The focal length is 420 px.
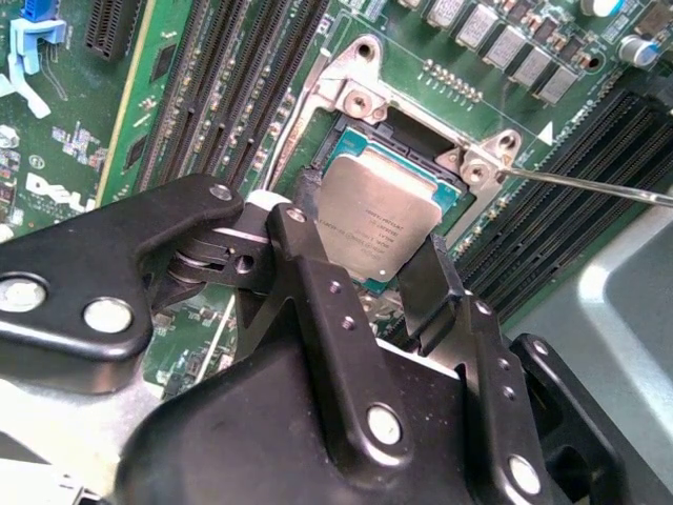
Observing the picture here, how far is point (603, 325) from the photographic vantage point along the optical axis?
0.154 meters

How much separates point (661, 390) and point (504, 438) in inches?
3.61

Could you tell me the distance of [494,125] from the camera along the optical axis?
0.447 ft

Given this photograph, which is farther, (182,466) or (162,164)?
(162,164)

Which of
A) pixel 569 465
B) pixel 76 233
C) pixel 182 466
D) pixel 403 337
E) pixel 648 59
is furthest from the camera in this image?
pixel 403 337

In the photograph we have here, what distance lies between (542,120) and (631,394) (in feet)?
0.308

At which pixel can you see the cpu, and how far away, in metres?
(384, 205), 0.141 metres

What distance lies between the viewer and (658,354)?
135 millimetres

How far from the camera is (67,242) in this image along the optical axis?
69 mm

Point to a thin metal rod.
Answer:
(589, 186)

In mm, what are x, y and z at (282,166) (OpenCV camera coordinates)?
(-18, -29, 145)

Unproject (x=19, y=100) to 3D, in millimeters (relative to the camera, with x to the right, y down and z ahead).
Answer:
(-103, -49, 134)

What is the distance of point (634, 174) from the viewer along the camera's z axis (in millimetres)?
143

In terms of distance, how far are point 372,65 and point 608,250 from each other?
119 millimetres

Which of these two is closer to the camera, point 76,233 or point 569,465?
point 76,233

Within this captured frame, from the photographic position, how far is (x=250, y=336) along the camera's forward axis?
10.5 cm

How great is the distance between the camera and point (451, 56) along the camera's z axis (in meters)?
0.124

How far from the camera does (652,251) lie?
0.152m

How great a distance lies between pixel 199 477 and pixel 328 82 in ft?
0.367
